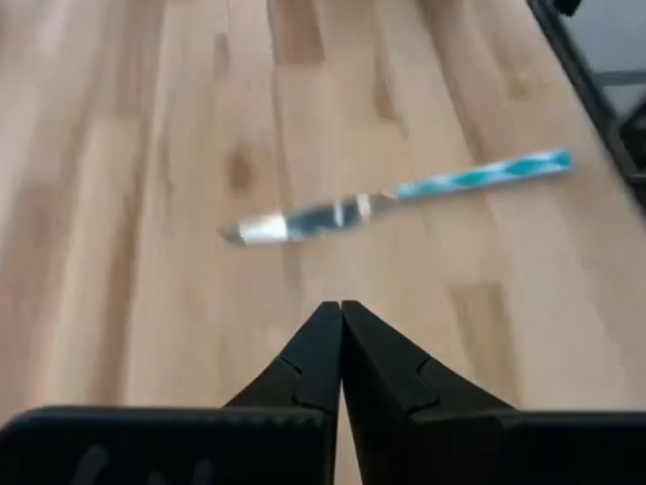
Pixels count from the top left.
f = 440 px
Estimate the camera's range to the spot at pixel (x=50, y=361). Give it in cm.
22.8cm.
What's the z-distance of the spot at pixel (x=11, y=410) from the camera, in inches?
8.5in.
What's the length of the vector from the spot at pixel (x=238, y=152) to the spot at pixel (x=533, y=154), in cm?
20.1cm.
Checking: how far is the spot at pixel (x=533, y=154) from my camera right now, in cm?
30.3cm.
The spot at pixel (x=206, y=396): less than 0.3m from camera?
Yes.
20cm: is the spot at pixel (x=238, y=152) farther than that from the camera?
Yes.
